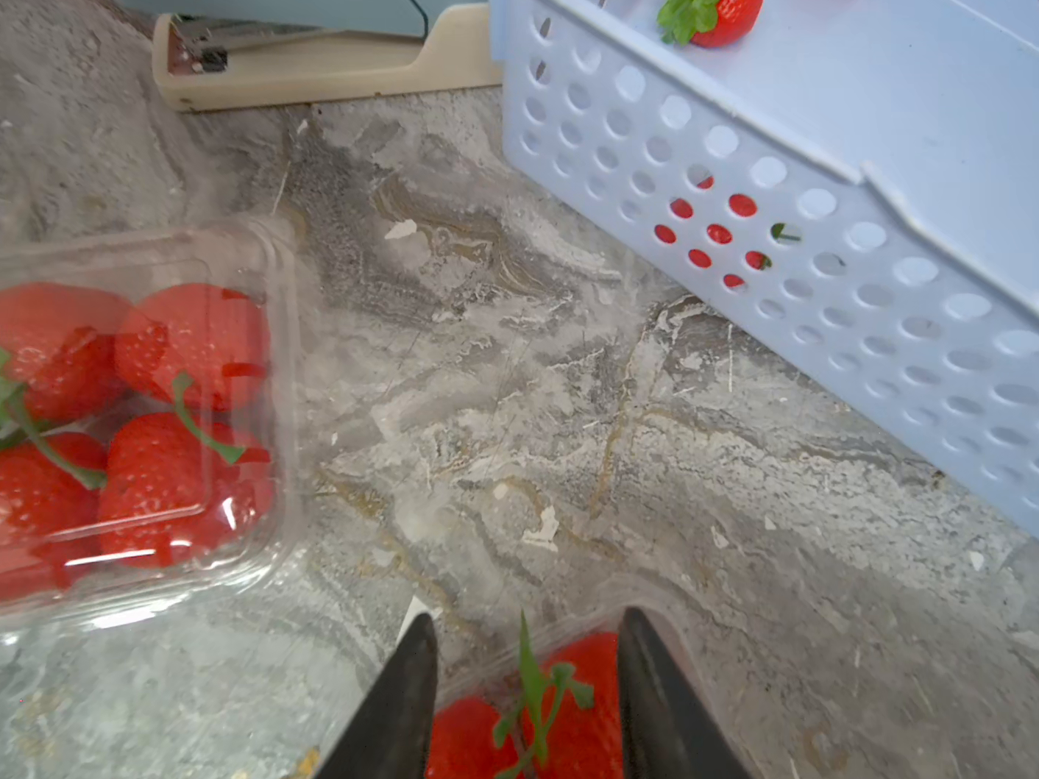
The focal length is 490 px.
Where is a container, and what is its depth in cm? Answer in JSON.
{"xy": [98, 562], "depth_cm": 12.3}
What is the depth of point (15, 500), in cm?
12.2
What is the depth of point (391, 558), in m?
0.16
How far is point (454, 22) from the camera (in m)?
0.20
